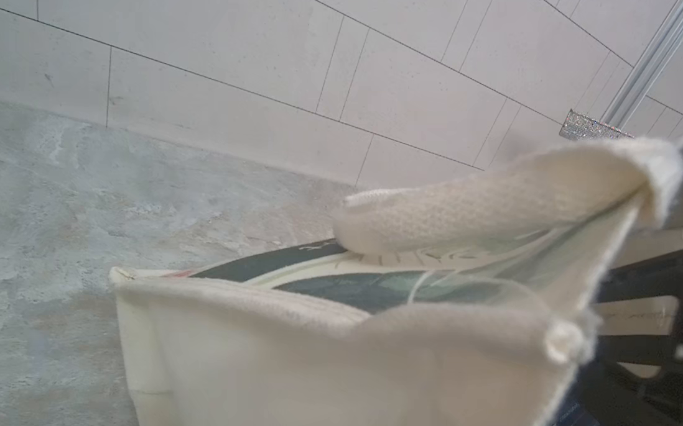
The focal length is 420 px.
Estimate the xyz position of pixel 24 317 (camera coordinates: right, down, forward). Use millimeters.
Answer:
(-190, 63, 284)

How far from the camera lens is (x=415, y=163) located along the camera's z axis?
2.349 feet

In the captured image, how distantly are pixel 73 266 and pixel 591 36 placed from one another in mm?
797

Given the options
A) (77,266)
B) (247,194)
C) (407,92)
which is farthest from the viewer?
(407,92)

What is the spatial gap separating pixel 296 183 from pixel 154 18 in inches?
8.54

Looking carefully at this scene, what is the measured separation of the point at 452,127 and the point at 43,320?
595mm

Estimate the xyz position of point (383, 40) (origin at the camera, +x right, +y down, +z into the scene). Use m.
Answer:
(0.063, -0.216, 0.608)

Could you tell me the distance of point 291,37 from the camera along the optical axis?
1.890ft

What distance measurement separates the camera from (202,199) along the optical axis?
46.6 cm

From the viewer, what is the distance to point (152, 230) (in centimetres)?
39.5

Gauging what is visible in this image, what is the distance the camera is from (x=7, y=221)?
0.351 metres

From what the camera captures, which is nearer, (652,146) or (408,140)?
(652,146)

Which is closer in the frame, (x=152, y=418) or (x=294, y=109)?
(x=152, y=418)

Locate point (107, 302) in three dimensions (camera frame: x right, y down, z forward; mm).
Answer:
(-158, 61, 313)

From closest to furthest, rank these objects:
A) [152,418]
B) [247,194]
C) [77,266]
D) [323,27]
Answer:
[152,418], [77,266], [247,194], [323,27]

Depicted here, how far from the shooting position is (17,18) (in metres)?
0.501

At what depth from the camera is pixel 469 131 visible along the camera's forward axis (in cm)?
72.2

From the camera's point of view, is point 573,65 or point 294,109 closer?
point 294,109

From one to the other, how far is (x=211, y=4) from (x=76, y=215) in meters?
0.279

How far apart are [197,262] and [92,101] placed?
0.274m

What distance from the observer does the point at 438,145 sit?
2.345 ft

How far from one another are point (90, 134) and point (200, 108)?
12.8cm

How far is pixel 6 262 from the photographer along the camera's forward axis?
31.7cm
